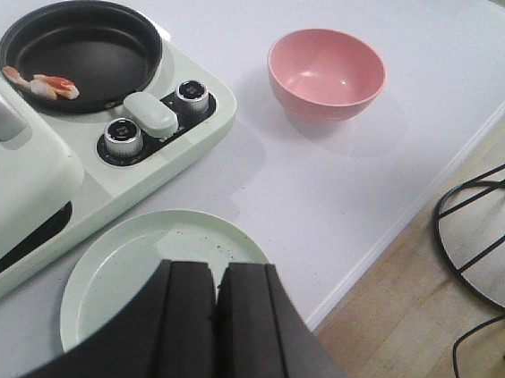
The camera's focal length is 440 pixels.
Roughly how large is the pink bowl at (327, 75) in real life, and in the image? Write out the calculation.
Actual size ≈ 13.0 cm
Edges: (269, 75), (385, 75)
Size in the image = 385 − 269 = 116 px
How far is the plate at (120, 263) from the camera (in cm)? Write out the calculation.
Actual size ≈ 16.4 cm
Edges: (62, 300), (233, 225)
Size in the image = √((233 − 62)² + (300 − 225)²) = 187 px
Distance = focal length × actual size ÷ size in the image = 440 × 16.4 ÷ 187 = 38.6 cm
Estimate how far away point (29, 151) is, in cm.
31.8
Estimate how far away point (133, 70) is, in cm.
48.5
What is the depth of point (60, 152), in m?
0.32
